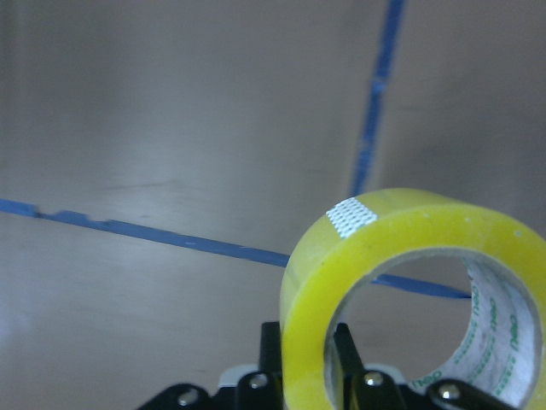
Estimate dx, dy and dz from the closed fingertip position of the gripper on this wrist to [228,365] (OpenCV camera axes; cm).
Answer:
(-5.1, 7.1, 15.7)

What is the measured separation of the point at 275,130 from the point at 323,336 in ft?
0.53

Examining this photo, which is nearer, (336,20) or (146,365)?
(336,20)

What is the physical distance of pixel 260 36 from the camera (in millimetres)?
251

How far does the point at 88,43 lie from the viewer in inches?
10.31

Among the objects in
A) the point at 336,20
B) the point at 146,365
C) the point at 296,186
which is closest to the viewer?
the point at 336,20

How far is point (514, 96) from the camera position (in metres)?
0.25

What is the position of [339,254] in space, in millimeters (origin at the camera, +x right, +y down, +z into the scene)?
(20, 17, 130)

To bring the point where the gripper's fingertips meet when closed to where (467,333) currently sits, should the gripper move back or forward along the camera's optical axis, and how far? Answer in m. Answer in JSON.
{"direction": "forward", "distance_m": 0.028}

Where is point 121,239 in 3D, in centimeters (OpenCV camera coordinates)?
(-11.8, 2.8, 29.7)

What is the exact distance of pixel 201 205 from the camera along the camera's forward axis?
0.932 ft

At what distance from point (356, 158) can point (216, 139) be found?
96mm

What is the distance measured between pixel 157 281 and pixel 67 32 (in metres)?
0.18

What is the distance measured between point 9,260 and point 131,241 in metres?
0.10

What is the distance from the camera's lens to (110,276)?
1.003 ft

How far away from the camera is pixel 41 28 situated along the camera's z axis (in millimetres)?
262

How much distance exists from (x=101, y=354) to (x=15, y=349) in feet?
0.25

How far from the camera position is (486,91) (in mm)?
247

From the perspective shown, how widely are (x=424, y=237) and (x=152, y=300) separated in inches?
9.46

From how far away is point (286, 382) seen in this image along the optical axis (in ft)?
0.45

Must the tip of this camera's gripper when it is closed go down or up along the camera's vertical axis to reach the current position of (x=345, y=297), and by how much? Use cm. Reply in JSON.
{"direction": "up", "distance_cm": 2.8}

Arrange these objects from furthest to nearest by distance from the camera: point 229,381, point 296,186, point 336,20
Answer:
point 296,186, point 336,20, point 229,381

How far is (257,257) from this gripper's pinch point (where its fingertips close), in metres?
0.14

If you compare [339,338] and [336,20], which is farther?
[336,20]

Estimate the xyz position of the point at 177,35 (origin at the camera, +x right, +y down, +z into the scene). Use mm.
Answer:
(-66, -108, 256)

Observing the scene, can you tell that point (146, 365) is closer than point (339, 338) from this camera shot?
No

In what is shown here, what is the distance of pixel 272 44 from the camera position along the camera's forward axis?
252mm
